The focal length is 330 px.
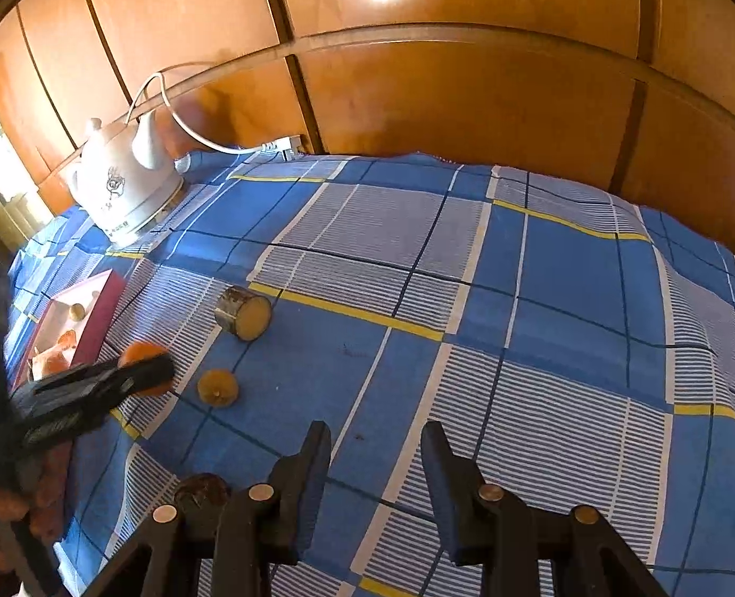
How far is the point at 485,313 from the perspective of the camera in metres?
0.215

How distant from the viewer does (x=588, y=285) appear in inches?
8.49

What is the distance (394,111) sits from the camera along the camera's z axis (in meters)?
0.345

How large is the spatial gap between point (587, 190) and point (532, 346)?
22.6cm

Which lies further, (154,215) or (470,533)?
(154,215)

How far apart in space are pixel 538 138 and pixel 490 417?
30.3cm

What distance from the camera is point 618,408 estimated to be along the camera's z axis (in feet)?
0.512

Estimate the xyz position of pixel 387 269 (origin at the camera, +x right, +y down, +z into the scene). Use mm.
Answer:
(16, -23, 254)

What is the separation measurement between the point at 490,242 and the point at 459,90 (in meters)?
0.186

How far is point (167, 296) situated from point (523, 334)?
313mm

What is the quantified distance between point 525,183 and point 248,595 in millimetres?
369

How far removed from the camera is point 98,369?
17.0 cm

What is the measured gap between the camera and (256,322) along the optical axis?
0.229m

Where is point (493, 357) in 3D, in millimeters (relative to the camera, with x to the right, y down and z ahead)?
(80, 36, 195)

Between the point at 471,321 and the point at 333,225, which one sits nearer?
the point at 471,321

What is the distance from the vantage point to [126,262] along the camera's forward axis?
1.144 ft

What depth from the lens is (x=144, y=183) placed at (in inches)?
13.82

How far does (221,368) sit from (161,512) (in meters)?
0.177

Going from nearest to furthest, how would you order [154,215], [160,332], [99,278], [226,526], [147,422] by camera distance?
[226,526] < [147,422] < [160,332] < [99,278] < [154,215]

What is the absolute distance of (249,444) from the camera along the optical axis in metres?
0.184

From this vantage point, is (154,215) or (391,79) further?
(154,215)

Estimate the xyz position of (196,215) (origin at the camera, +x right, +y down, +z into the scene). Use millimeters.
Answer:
(-214, -110, 365)

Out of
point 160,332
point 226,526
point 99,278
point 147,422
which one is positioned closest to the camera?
point 226,526
